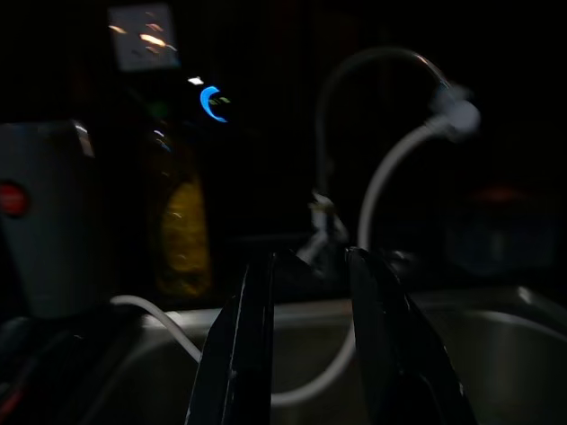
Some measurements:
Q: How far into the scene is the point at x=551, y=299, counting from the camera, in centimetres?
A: About 43.0 centimetres.
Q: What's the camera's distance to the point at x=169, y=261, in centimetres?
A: About 49.7 centimetres.
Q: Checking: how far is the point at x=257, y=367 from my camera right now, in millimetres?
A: About 66 millimetres.
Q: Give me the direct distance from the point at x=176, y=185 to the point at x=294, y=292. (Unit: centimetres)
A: About 20.6 centimetres.
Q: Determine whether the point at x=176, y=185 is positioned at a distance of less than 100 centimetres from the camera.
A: Yes.
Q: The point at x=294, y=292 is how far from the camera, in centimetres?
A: About 47.6 centimetres.
